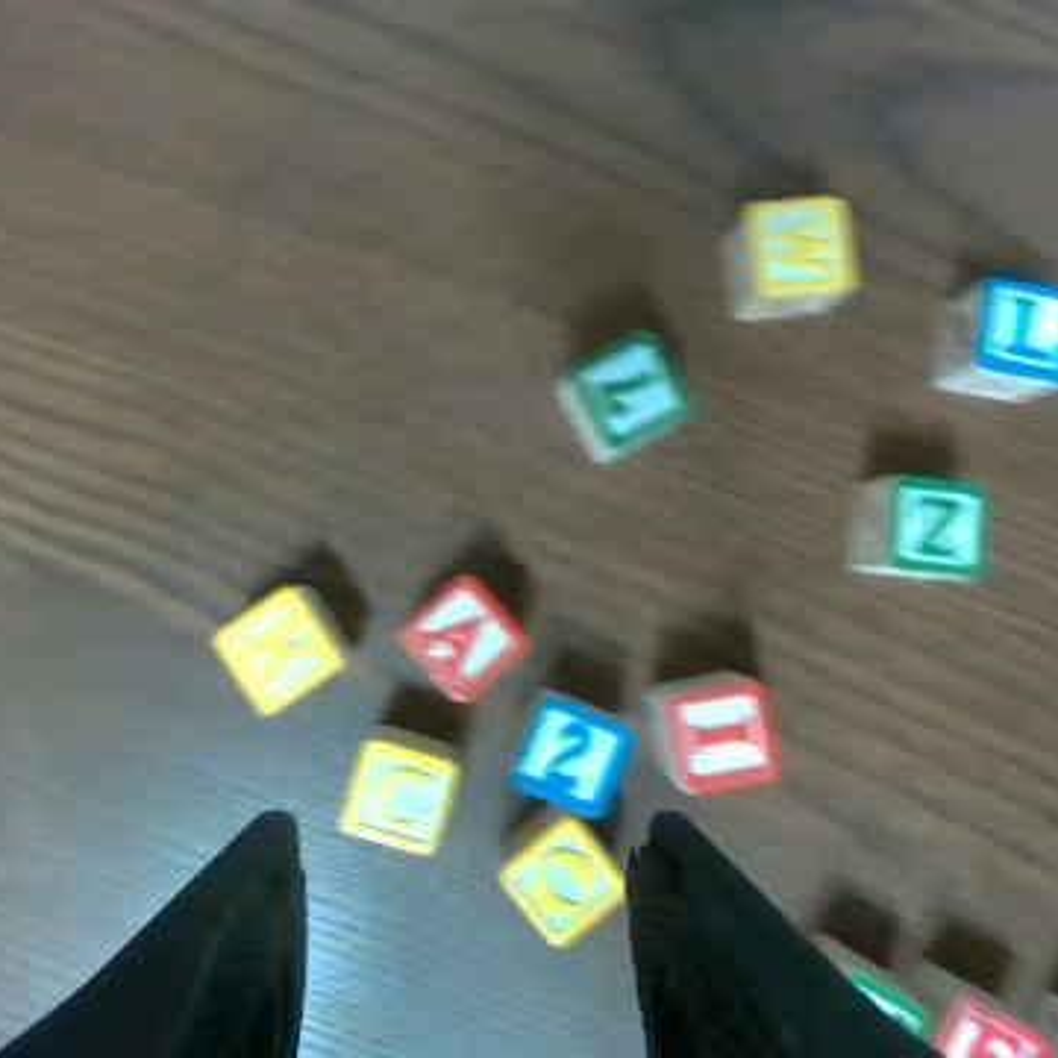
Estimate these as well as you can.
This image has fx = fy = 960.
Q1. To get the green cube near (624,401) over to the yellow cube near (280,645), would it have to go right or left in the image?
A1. left

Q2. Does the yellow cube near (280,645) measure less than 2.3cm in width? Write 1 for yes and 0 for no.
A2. 0

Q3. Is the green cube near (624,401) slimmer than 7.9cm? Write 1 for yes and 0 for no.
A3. 1

